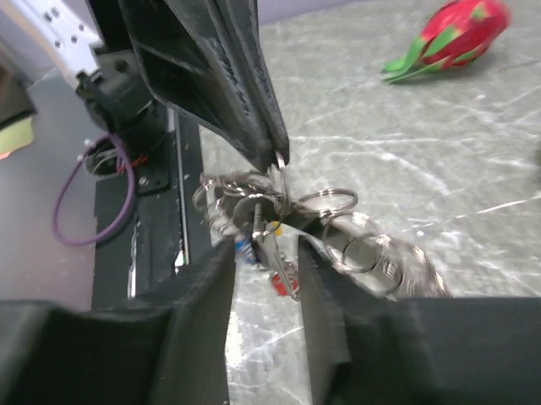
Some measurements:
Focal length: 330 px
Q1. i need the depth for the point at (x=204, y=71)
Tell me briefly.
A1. The camera is separated from the point at (x=204, y=71) by 0.124 m.

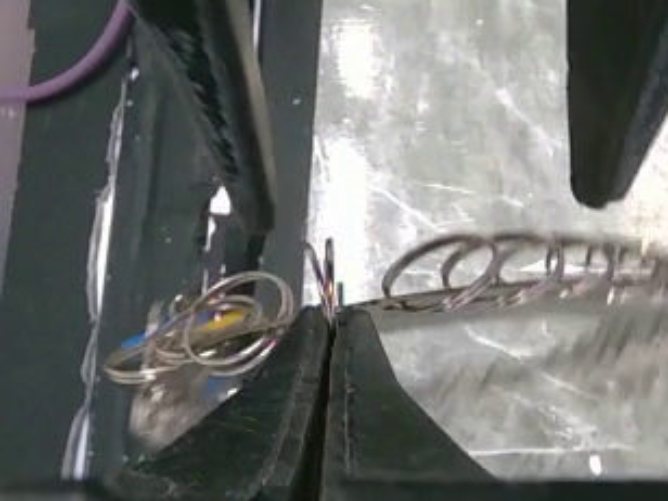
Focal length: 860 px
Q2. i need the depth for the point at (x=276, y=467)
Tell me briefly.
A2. The camera is separated from the point at (x=276, y=467) by 0.083 m.

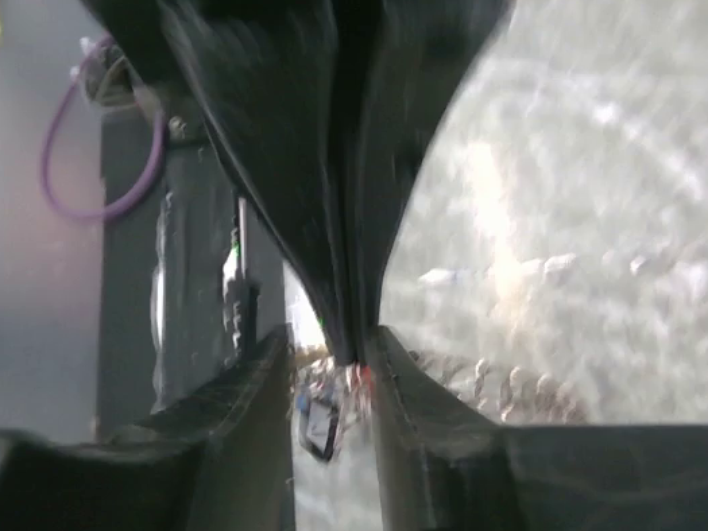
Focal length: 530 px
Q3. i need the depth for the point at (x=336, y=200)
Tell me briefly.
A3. The camera is separated from the point at (x=336, y=200) by 0.114 m.

